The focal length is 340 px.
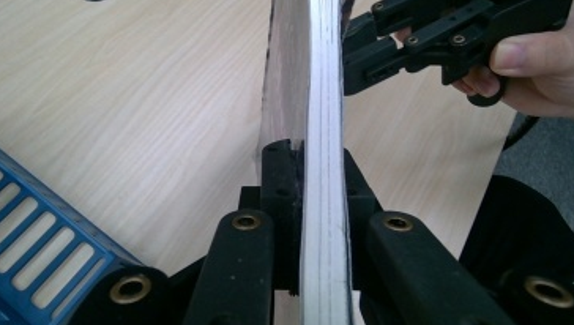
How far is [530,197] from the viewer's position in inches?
16.78

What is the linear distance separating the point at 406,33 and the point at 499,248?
11.77 inches

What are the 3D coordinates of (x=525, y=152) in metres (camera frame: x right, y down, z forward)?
(0.818, -0.036, 1.196)

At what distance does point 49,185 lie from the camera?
0.314m

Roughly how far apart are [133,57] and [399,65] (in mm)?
313

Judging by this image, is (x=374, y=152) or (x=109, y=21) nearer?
(x=374, y=152)

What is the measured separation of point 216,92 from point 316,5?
0.302 m

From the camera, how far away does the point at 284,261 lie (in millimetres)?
81

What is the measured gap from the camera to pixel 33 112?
343 mm

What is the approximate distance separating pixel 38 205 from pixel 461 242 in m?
0.393

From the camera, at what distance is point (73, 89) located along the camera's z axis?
0.358 metres

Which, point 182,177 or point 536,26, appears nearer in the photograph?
point 536,26

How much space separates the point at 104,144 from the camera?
0.336 metres

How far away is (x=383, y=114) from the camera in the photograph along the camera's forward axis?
14.97 inches

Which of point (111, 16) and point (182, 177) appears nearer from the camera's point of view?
point (182, 177)

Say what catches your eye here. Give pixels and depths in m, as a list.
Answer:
- blue holder [11, 232]: 0.292 m

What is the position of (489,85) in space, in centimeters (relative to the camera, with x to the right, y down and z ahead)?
(12.7, -4.8, 21.7)

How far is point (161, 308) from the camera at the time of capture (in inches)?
2.18
